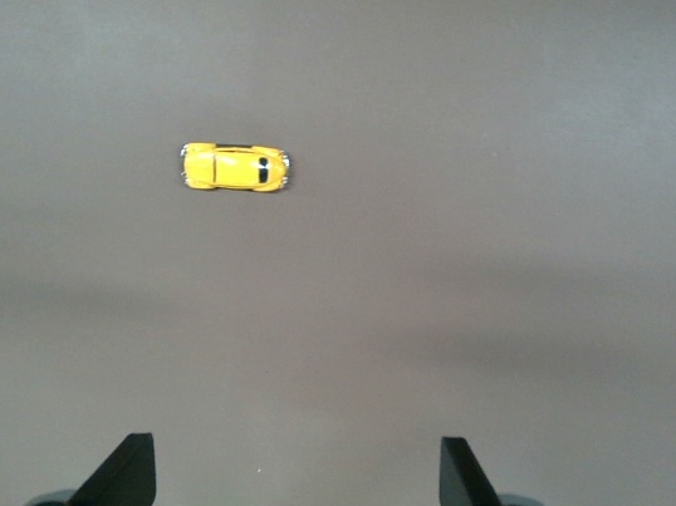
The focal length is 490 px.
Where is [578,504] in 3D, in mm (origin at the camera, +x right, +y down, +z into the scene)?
(314, 328, 619)

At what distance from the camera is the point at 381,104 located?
51.1 cm

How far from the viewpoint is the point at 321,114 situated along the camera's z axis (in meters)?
0.514

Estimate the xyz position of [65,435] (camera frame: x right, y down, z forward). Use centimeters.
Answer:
(-34.7, 23.2, 60.3)

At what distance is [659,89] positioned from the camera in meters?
0.504

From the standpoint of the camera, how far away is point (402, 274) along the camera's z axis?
21.71 inches

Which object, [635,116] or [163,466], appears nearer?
[635,116]

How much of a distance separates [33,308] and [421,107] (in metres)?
0.499

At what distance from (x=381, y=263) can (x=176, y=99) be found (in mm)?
280

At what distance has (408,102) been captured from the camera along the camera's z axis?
51.0cm

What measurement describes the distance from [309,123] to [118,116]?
0.664 ft

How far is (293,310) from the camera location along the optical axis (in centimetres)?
56.3

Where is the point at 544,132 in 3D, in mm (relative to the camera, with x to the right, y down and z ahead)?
(217, -126, 515)

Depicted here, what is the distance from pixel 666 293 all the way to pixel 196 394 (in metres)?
0.565

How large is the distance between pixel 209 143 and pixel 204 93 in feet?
0.168

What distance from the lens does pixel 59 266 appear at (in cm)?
55.2

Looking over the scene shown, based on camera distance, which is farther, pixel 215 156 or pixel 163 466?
pixel 163 466

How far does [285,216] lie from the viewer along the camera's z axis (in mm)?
539

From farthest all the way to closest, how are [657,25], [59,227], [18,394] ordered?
[18,394]
[59,227]
[657,25]

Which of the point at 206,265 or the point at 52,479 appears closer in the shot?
the point at 206,265

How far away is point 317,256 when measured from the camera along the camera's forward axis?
0.549m

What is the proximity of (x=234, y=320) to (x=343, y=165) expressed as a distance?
0.719ft

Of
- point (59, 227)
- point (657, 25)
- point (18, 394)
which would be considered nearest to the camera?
point (657, 25)
